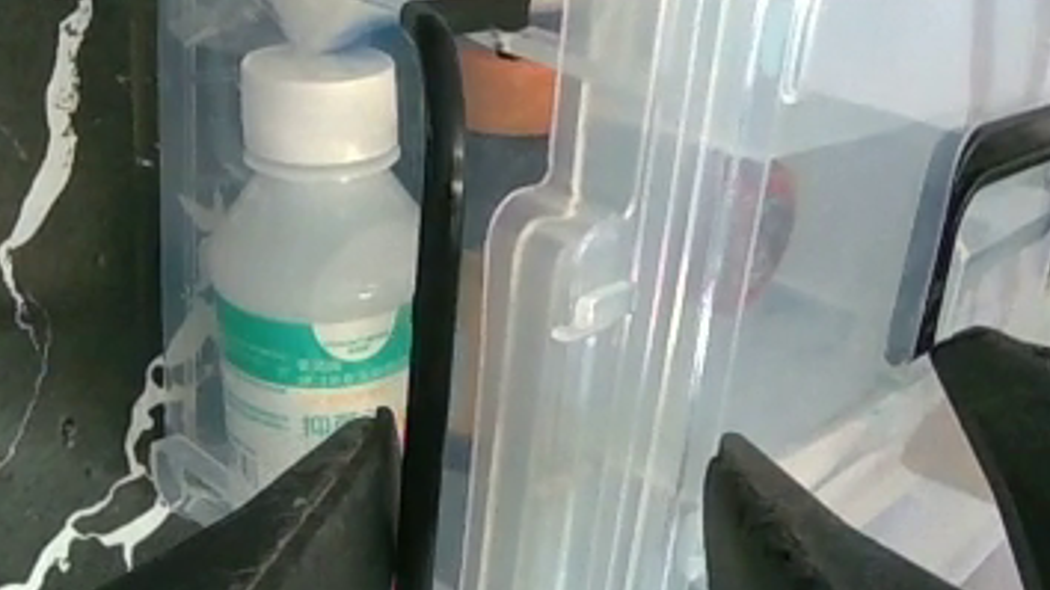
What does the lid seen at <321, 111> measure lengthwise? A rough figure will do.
1 in
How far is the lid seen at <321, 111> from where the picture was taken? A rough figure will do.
8 in
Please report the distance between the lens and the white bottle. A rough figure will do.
8 in
